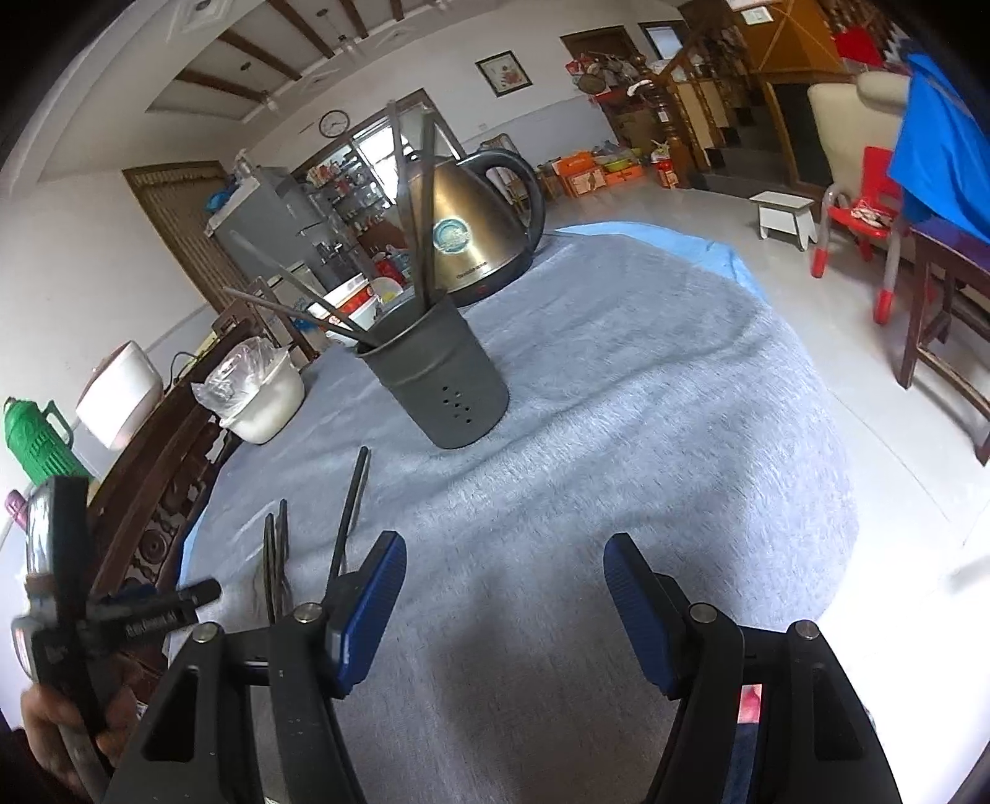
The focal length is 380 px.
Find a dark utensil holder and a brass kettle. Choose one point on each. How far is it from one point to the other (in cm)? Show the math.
Dark utensil holder: at (431, 361), depth ≈ 23.8 cm
Brass kettle: at (482, 247), depth ≈ 45.1 cm
Difference in the image plane ≈ 19.9 cm
Depth difference = 45.1 - 23.8 = 21.3 cm
Distance = √(difference in the image plane² + depth difference²) = √(19.9² + 21.3²) = 29.1 cm
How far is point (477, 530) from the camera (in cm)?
22.0
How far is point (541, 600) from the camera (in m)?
0.170
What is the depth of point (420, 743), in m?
0.137
